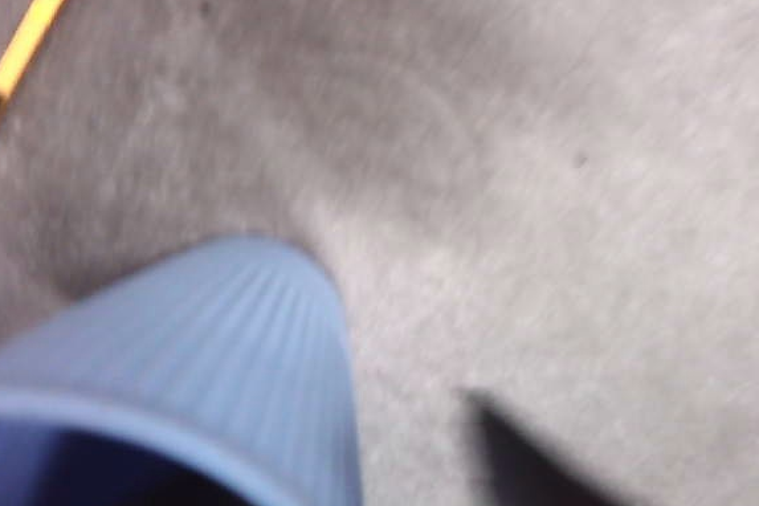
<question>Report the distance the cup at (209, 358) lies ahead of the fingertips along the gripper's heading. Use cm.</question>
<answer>Approximately 0.8 cm.</answer>
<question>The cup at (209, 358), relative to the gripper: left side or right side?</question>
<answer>Left!</answer>
